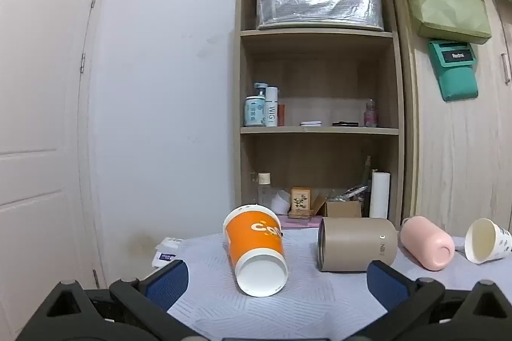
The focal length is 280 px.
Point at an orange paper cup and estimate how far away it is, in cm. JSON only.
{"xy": [255, 249], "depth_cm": 30.8}
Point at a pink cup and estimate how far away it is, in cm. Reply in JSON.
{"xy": [427, 241], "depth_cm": 34.9}
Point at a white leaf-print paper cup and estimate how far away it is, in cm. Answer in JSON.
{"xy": [487, 240], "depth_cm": 33.8}
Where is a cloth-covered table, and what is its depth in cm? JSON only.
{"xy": [256, 314], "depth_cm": 27.0}
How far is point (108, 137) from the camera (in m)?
1.178
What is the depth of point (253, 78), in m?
0.942
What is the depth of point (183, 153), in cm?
116.1
